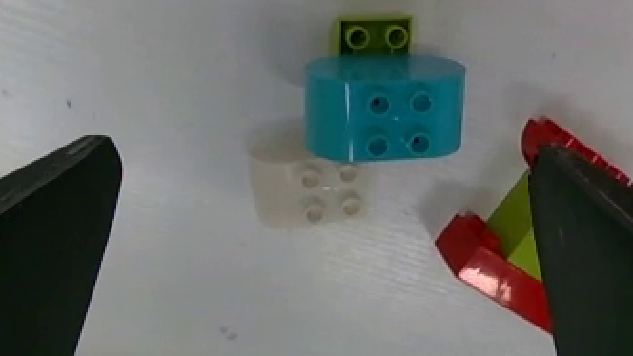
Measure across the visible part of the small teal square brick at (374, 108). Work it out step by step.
Physical size ≈ 5.9 cm
Edge pixels: (306, 108), (462, 108)
Size in pixels = 462 − 306 = 156 px
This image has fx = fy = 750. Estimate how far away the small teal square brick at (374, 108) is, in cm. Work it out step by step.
Depth = focal length × physical size ÷ size in pixels = 750 × 5.9 ÷ 156 = 28.4 cm
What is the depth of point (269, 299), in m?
0.35
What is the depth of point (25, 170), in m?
0.12
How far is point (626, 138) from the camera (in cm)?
36.5
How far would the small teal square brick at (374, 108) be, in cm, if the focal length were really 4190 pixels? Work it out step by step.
Depth = focal length × physical size ÷ size in pixels = 4190 × 5.9 ÷ 156 = 158.5 cm
